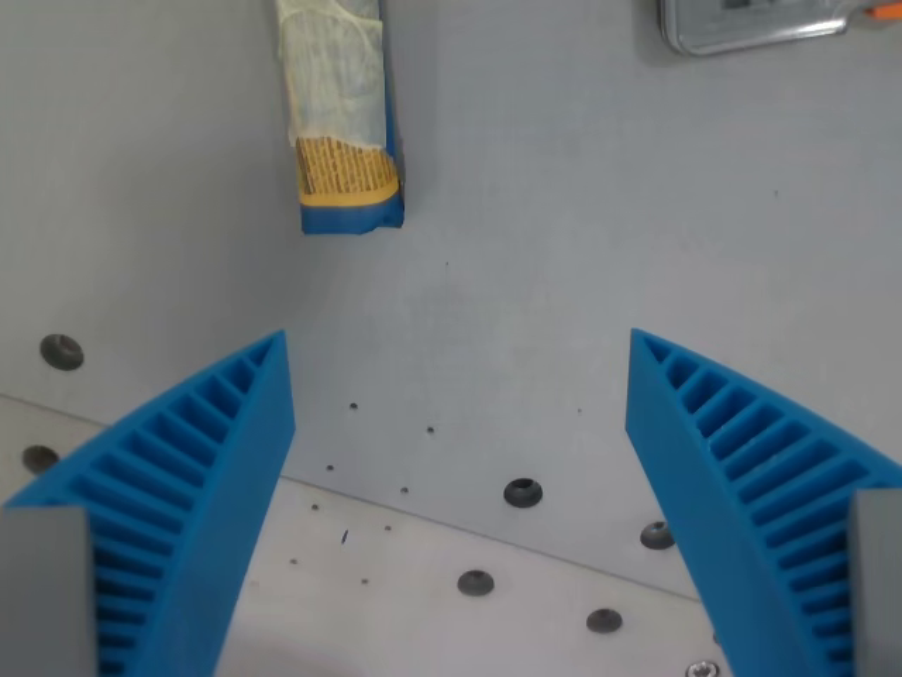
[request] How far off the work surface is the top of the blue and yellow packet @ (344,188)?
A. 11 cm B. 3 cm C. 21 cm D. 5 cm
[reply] B. 3 cm
